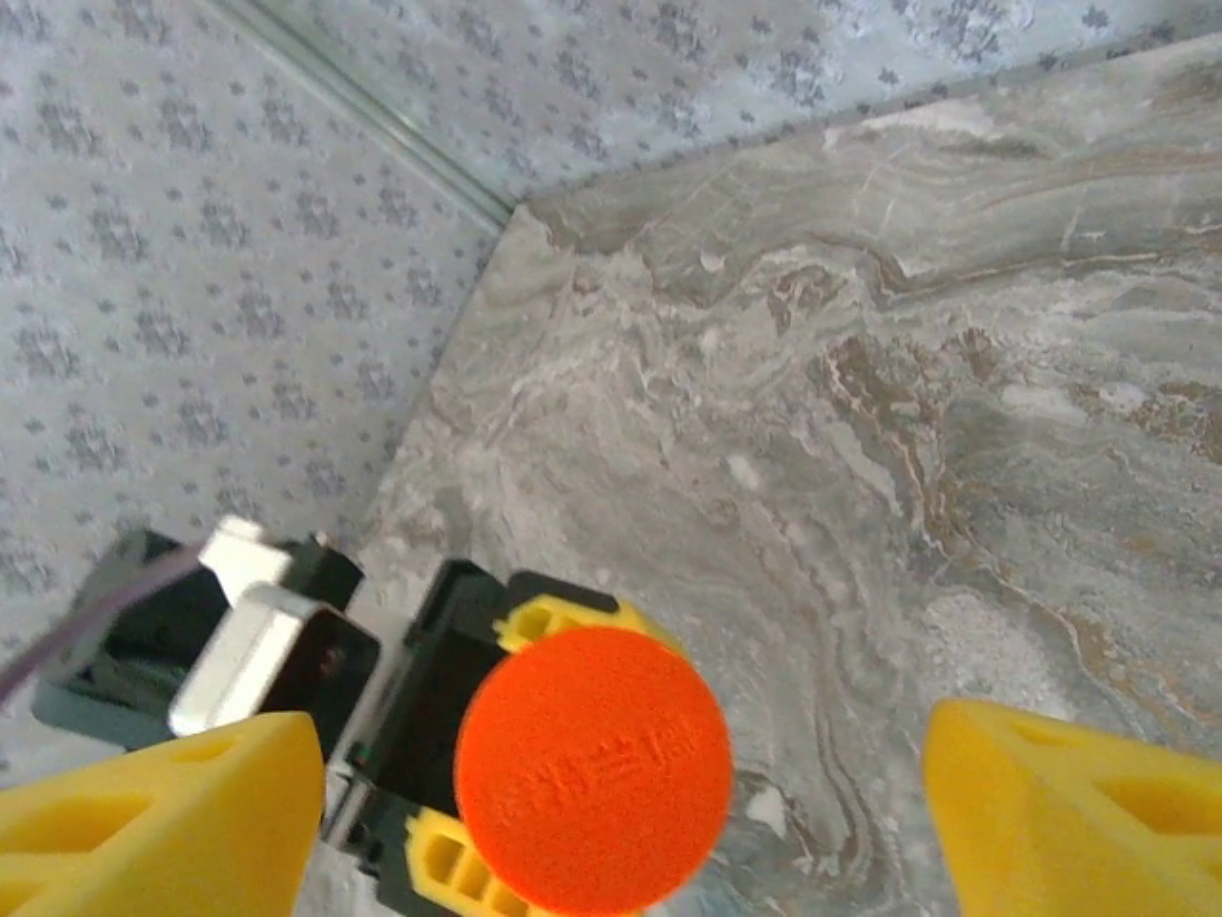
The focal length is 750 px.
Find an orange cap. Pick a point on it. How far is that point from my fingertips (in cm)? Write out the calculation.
Where the fingertips would meet: at (622, 741), depth ≈ 9.3 cm
Orange cap: at (592, 759), depth ≈ 13.4 cm
Forward = object depth - fingertip depth = 13.4 - 9.3 = 4.1 cm
Right of the fingertips ≈ -0.5 cm
Down from the fingertips ≈ 1.9 cm
Total distance = √(forward² + right² + down²) = √(4.1² + (-0.5)² + 1.9²) = 4.5 cm
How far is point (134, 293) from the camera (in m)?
0.652
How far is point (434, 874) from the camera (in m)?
0.198
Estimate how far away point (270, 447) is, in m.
0.740
